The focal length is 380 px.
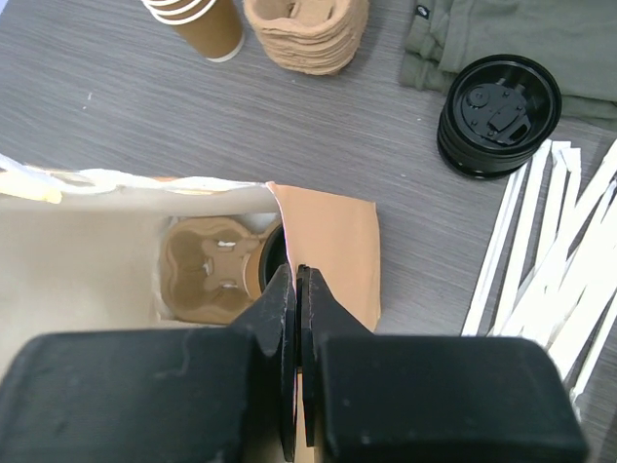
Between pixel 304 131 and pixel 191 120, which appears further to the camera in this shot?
pixel 191 120

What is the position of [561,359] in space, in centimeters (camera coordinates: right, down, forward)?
(21.6, 10.9, 32.2)

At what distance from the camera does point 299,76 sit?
44.9cm

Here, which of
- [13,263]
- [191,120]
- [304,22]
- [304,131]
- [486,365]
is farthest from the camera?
[191,120]

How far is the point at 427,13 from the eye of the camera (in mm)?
368

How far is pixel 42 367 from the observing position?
0.033 meters

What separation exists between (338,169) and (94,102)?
36.0 centimetres

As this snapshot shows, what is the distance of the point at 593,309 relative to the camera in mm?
326

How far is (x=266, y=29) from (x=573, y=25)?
0.954ft

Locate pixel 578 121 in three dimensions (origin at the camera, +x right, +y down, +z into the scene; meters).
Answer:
(0.261, -0.106, 0.365)

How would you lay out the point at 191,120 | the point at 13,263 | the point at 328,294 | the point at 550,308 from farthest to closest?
the point at 191,120 > the point at 550,308 > the point at 13,263 > the point at 328,294

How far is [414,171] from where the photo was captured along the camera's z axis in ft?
1.303

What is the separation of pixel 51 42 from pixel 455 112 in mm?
589

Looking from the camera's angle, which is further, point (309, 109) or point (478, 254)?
point (309, 109)

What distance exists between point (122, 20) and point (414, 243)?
50.6 cm

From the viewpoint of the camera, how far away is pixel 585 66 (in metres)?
0.342

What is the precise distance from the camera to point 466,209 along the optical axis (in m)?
0.378

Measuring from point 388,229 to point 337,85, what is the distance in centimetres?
17.8

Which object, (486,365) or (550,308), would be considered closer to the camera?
(486,365)

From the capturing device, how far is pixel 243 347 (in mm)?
39

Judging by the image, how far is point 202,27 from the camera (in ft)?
1.340

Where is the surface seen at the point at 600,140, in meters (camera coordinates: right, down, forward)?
(0.276, -0.086, 0.357)

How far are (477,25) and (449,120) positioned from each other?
11.7 cm
